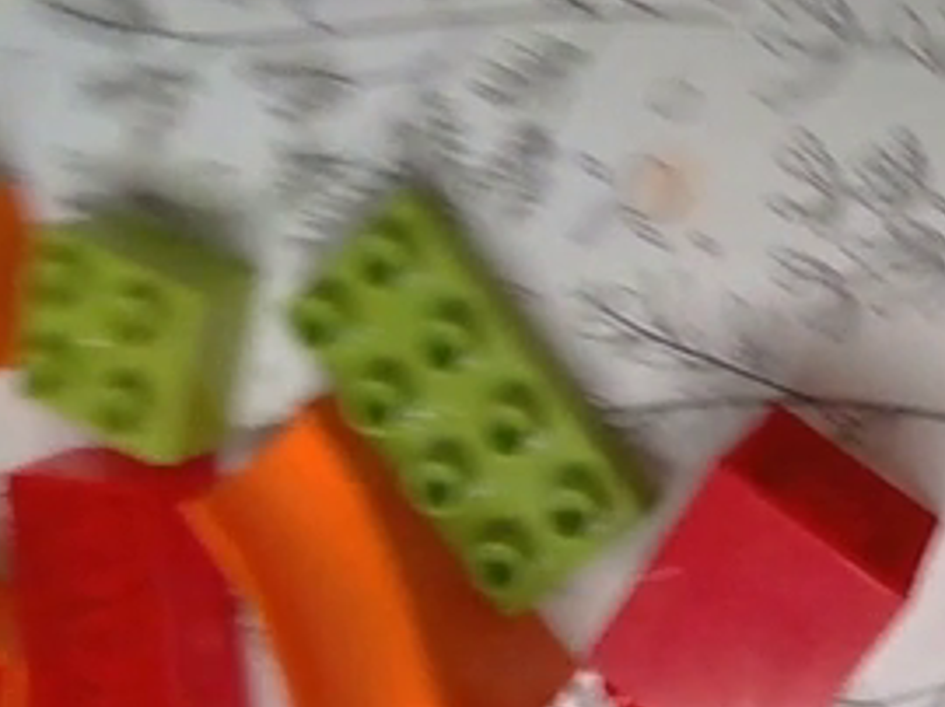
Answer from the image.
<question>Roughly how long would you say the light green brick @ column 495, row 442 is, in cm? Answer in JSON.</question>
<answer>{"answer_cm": 6.1}</answer>
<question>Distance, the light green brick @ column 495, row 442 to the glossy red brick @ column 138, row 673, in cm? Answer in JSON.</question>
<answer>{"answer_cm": 8.0}</answer>
